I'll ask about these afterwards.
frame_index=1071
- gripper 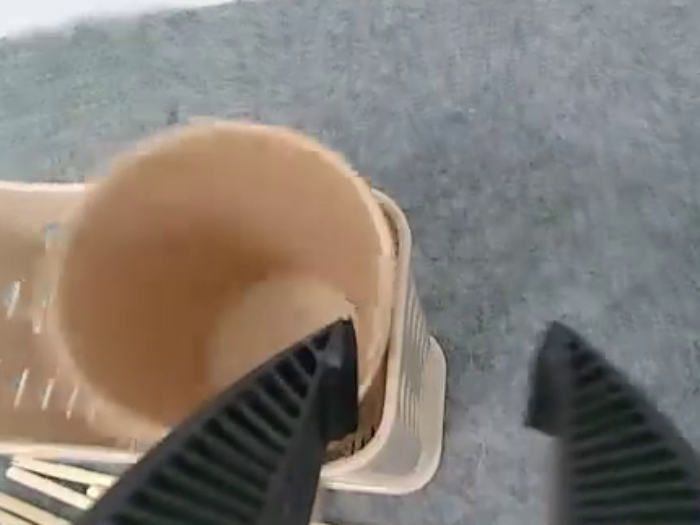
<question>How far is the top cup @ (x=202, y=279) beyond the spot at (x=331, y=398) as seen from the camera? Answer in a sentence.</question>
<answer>That's about 10.3 centimeters.</answer>
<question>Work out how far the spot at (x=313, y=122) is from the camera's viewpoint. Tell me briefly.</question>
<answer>Around 39.0 centimeters.</answer>
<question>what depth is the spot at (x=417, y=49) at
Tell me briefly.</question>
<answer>Around 39.3 centimeters.</answer>
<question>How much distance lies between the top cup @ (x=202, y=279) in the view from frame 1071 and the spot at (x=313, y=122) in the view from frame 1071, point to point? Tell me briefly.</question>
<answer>Around 18.6 centimeters.</answer>
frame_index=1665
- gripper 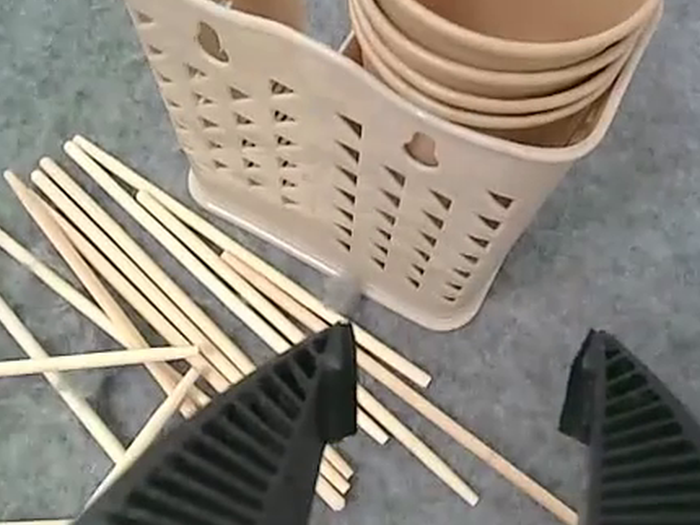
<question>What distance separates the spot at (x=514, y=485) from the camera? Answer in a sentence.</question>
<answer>That's 29.7 centimeters.</answer>
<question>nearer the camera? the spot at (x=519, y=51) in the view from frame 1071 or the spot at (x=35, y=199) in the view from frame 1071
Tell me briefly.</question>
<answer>Closer: the spot at (x=35, y=199) in the view from frame 1071</answer>
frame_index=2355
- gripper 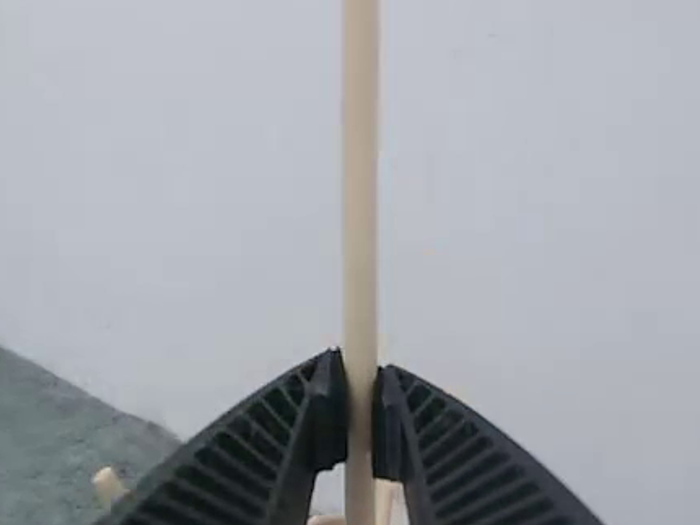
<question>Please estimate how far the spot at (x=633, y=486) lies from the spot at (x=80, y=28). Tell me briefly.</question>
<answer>39.6 centimeters or so.</answer>
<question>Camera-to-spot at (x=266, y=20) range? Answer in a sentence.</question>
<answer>The depth is 39.2 centimeters.</answer>
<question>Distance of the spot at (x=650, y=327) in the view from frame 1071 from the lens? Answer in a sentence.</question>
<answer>It's 32.0 centimeters away.</answer>
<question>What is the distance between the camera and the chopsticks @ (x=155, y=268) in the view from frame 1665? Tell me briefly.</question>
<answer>Roughly 32.1 centimeters from the viewpoint.</answer>
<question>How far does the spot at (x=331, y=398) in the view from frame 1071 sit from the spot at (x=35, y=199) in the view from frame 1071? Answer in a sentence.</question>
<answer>It comes to 14.9 centimeters.</answer>
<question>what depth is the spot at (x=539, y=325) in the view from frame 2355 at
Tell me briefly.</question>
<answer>Somewhere near 38.3 centimeters.</answer>
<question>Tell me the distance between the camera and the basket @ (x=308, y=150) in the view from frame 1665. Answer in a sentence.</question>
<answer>It's roughly 23.6 centimeters from the lens.</answer>
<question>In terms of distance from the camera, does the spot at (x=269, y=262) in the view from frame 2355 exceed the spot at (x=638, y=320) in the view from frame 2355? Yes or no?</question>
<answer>yes</answer>
